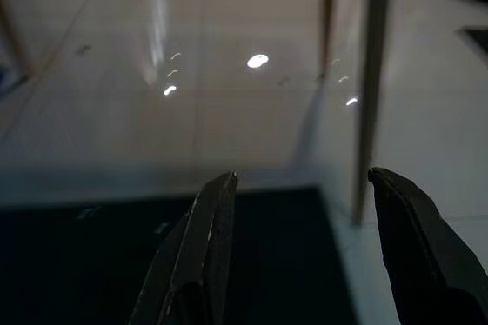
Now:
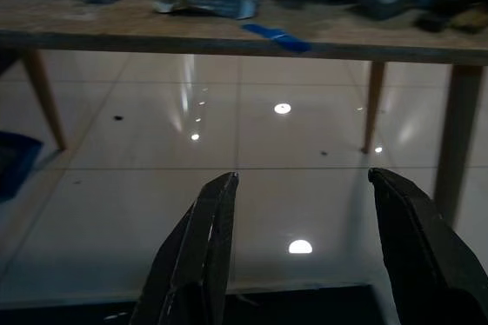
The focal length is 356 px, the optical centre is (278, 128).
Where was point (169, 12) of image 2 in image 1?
out of view
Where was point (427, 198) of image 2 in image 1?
on the gripper
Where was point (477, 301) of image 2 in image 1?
on the gripper
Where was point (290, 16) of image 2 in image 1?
out of view
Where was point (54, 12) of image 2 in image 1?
out of view
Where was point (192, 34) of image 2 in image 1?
out of view
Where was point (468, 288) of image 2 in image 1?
on the gripper
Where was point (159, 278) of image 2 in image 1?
on the gripper
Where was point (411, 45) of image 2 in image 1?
out of view
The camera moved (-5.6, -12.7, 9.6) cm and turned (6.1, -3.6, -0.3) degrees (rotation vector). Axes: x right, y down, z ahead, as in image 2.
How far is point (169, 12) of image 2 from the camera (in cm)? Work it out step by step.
Same point in image 1: out of view, so can't triangulate
Estimated depth ~ 39.3 cm
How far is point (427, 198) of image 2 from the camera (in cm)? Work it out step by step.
Same point in image 1: it moves with the camera, so can't triangulate
Estimated depth ~ 8.9 cm
